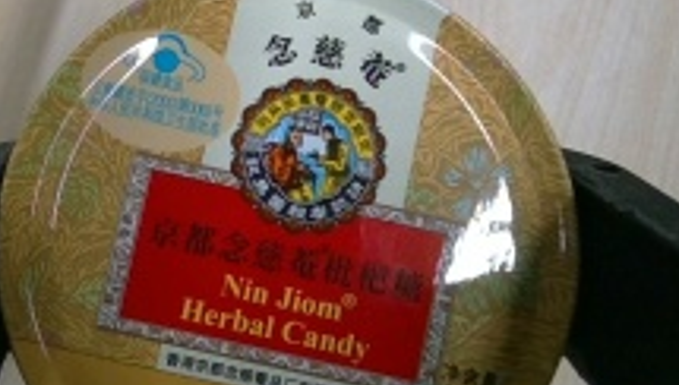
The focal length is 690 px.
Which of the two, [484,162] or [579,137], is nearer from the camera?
[484,162]

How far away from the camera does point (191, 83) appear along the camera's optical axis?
0.08 metres

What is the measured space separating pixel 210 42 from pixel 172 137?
0.01m

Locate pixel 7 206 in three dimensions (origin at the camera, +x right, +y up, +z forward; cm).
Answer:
(-3.9, -0.2, 7.5)

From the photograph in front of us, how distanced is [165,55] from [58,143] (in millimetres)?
16

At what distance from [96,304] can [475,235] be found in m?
0.04

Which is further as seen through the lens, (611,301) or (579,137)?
(579,137)

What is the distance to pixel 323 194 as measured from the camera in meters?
0.08

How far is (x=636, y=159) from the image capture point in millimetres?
191

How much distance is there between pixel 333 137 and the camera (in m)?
0.08

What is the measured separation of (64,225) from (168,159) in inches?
0.57

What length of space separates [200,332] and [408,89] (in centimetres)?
3.7

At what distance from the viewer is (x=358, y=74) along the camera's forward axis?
80 mm

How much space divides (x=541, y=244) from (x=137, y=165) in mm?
47

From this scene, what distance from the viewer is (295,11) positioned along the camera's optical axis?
0.08 metres

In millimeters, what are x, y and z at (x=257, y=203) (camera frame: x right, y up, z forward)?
(-10, -1, 79)

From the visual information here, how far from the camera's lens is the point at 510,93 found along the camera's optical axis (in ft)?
0.28

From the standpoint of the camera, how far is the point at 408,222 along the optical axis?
0.08 meters

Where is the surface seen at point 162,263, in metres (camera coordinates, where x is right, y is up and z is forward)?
(-0.020, -0.008, 0.077)

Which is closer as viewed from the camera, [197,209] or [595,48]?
[197,209]

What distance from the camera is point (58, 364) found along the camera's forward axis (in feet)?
0.25
